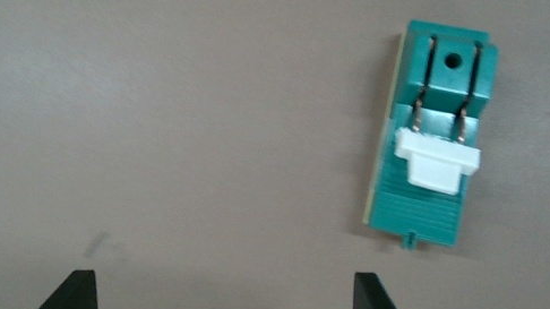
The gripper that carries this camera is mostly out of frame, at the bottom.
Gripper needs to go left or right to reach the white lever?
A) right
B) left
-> A
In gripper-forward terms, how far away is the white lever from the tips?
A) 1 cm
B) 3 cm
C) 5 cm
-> C
